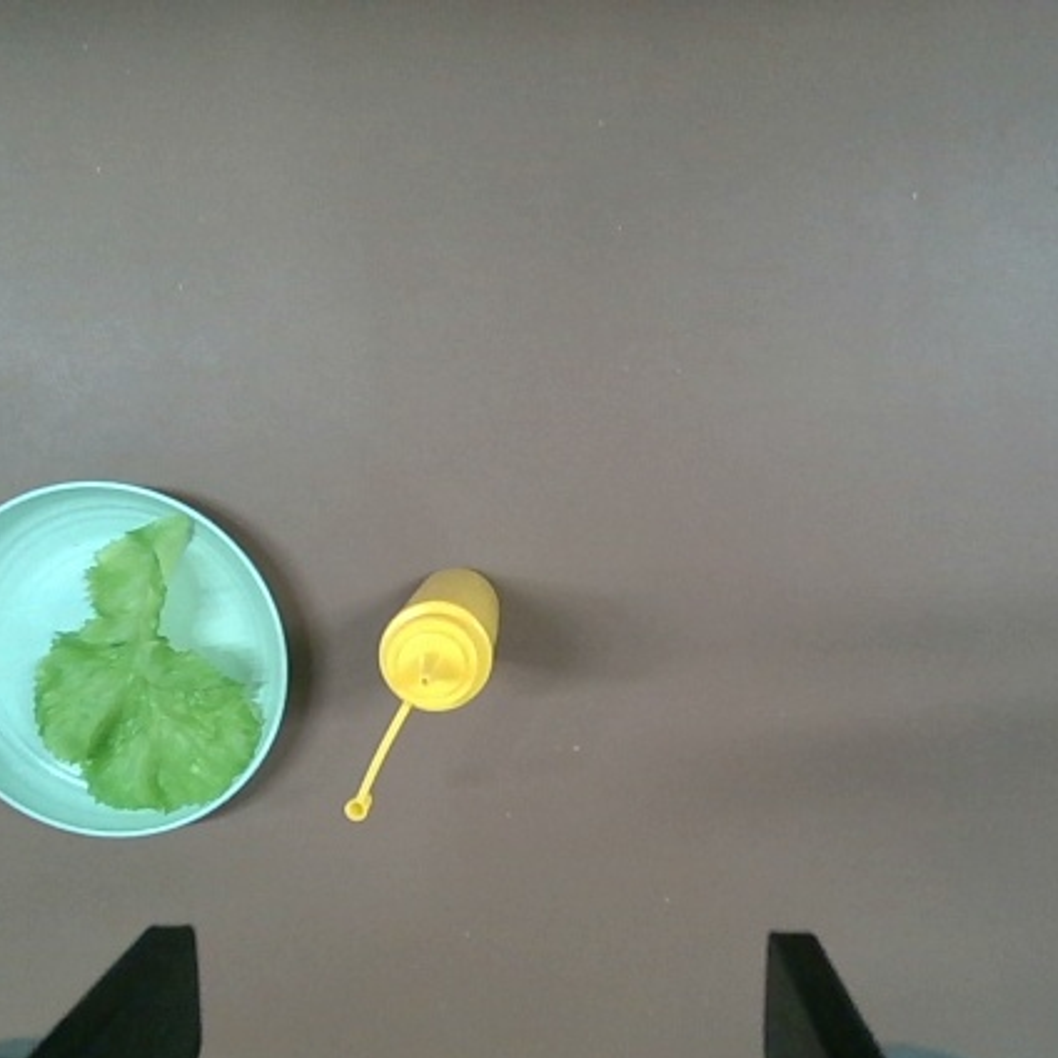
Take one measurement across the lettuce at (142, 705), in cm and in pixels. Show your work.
True size ≈ 14.4 cm
Opposite edges: (90, 567), (182, 808)
Size in pixels = sqrt((182 - 90)^2 + (808 - 567)^2) = 258 px
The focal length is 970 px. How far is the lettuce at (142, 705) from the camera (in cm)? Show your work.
Depth = focal length * true size / size in pixels = 970 * 14.4 / 258 = 54.1 cm
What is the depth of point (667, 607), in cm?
54.8
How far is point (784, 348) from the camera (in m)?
0.526
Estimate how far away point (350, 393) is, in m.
0.527
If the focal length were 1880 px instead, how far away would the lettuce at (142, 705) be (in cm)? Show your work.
Depth = focal length * true size / size in pixels = 1880 * 14.4 / 258 = 104.9 cm
